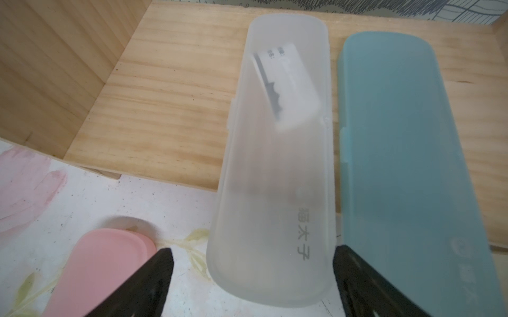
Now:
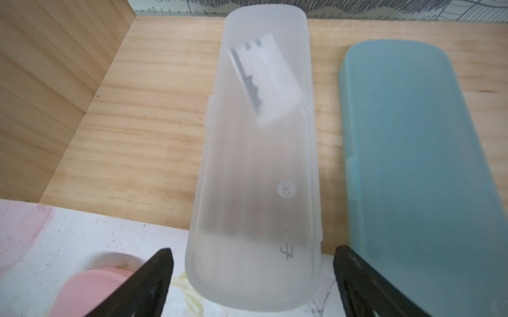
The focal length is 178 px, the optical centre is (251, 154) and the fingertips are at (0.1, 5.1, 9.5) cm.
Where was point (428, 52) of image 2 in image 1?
[416, 44]
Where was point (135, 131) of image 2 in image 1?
[151, 102]
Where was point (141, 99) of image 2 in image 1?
[157, 74]
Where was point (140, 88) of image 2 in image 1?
[156, 64]
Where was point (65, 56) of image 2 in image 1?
[91, 28]
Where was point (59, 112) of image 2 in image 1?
[83, 80]
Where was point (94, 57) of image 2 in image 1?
[115, 33]
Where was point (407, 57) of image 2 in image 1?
[397, 47]
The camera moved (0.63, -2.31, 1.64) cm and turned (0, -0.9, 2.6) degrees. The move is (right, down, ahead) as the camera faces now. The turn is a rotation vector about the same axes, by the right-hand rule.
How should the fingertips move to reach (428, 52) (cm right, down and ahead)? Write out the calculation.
Match in image 1: (416, 44)
Lens distortion: small
Without the rotation = (416, 44) rotated by (0, 0.9, -2.6) degrees = (416, 35)
Parallax in y = 35 - 52 = -17 px
Pixels from centre = 35 - 154 = -119 px
Depth = (focal length * move down - pixels from centre * move ahead) / parallax = (178 * (-2.31) - (-119) * 1.64) / (-17) = (-411.18 - (-195.16)) / (-17) = -216.02 / (-17) = 12.7 cm
Right of the camera: about 12.7 cm
Down from the camera: about -6.9 cm
Offset = (right, down, depth) - fingertips = (12.7, -6.9, 12.7) - (0.1, 5.1, 9.5) = (12.6, -12.0, 3.2) cm
If I closed now, would that point be between the fingertips? no
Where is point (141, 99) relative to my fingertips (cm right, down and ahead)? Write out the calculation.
Match in image 1: (157, 74)
Lens distortion: small, but non-square pixels can throw off triangulation
Depth by eye: about 16.1 cm
Right of the camera: about -9.9 cm
Down from the camera: about -4.7 cm
Offset = (right, down, depth) - fingertips = (-9.9, -4.7, 16.1) - (0.1, 5.1, 9.5) = (-10.0, -9.8, 6.6) cm
If I closed now, would that point be between the fingertips? no
